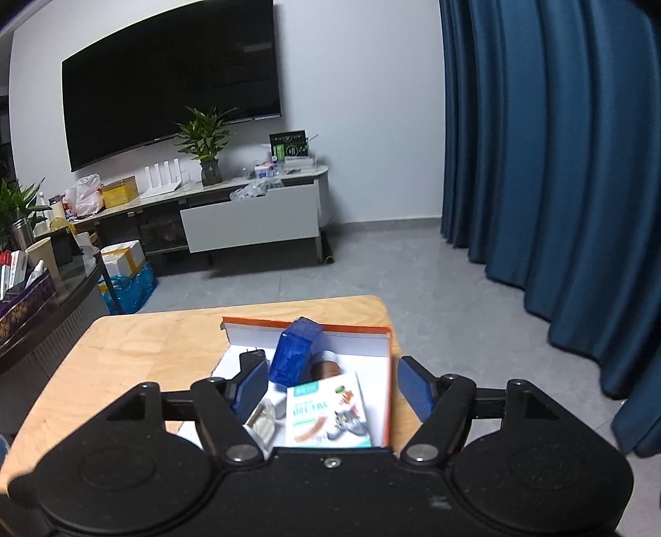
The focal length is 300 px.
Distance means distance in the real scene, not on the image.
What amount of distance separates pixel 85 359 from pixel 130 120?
1553 mm

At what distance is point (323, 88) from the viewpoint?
1.364 metres

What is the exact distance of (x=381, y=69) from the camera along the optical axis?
1.308 meters

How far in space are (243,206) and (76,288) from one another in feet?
2.652

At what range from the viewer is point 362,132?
59.42 inches

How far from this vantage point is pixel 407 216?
179.2 cm

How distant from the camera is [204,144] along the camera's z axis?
1.259m

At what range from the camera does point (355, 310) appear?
1.620 feet

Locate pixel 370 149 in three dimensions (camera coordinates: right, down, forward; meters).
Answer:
(0.207, -0.778, 1.566)

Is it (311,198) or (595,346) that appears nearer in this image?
(595,346)

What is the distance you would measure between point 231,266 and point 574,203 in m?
1.540

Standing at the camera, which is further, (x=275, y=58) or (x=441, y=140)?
(x=441, y=140)

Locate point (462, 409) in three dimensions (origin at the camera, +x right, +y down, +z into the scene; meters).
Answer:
(0.035, 0.032, 0.074)

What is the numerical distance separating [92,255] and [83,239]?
729 millimetres

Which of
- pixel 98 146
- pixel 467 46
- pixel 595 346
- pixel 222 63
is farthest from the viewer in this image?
pixel 98 146

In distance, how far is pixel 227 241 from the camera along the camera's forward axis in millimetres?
1297

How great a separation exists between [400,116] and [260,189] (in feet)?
2.886

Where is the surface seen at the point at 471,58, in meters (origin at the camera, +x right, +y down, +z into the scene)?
(0.659, -1.107, 1.040)

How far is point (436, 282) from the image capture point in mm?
1304

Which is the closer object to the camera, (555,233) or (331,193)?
(555,233)

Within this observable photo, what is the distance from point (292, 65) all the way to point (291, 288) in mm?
1163

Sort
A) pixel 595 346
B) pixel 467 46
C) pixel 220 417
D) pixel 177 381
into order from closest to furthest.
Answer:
pixel 220 417, pixel 177 381, pixel 595 346, pixel 467 46

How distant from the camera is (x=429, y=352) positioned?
93.4 cm
